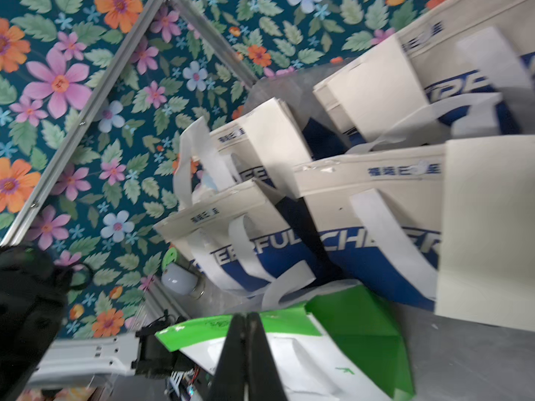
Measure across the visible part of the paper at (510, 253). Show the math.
Real span ≈ 12.6 cm
Edges: (506, 326), (518, 135)
Span in pixels = √((518 - 506)² + (326 - 135)²) = 191 px
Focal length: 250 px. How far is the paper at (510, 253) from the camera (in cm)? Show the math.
Depth = focal length · real span / span in pixels = 250 · 12.6 / 191 = 16.5 cm
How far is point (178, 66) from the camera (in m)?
0.768
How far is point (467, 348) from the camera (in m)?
0.300
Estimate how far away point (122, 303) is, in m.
0.775
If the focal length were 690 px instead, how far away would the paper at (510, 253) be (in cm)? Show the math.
Depth = focal length · real span / span in pixels = 690 · 12.6 / 191 = 45.5 cm
